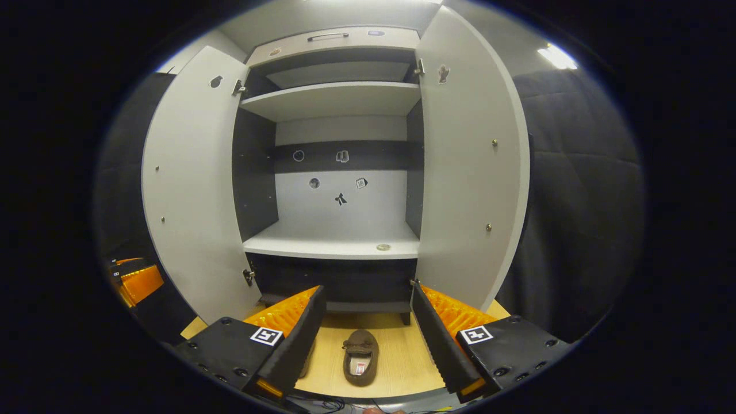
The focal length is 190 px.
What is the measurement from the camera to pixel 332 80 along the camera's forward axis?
1.614 ft

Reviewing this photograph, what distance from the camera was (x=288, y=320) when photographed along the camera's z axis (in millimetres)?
86

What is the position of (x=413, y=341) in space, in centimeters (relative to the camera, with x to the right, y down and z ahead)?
(13.4, 43.9, 40.0)

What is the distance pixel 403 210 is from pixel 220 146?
24.58 inches

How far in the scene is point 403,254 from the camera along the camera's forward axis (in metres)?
0.390

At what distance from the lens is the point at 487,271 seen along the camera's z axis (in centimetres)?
15.9

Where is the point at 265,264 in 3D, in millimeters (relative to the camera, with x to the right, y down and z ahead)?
(-332, 193, 500)

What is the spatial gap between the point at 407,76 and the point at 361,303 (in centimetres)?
80.0

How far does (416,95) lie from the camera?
0.380m

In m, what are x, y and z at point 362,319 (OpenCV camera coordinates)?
(-0.020, 0.414, 0.514)

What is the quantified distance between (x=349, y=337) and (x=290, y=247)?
343 millimetres

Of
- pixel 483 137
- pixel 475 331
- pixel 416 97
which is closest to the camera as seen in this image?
pixel 475 331

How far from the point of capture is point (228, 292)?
0.293m

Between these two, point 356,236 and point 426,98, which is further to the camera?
point 356,236

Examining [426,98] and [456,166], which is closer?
[456,166]

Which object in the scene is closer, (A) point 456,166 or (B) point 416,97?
(A) point 456,166

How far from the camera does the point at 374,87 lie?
1.141 ft

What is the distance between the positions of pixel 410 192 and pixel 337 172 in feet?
0.875

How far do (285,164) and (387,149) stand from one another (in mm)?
382

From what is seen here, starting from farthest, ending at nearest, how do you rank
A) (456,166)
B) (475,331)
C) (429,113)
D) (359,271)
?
(359,271) > (429,113) > (456,166) > (475,331)

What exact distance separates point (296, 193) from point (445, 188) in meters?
0.542

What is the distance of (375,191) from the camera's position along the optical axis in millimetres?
649

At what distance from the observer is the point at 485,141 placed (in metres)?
0.155
